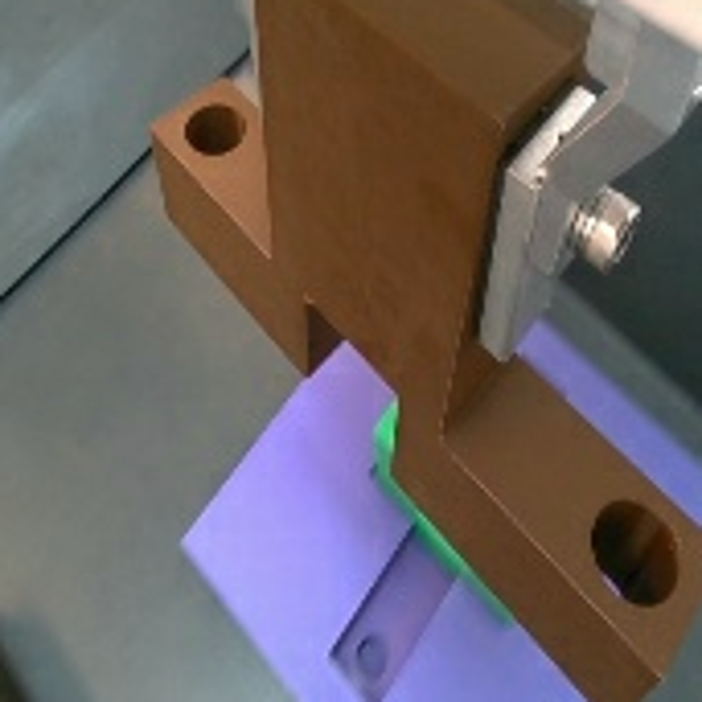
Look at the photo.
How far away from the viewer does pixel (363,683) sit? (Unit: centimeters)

Its depth is about 36.7 cm.

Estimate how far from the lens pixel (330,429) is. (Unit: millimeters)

399 mm.

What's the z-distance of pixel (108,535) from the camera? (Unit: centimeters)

About 43.9 cm.

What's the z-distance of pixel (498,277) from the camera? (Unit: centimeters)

The camera is 11.9 cm from pixel (498,277).

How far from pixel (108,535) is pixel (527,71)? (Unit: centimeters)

40.8 cm

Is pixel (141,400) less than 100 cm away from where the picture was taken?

Yes

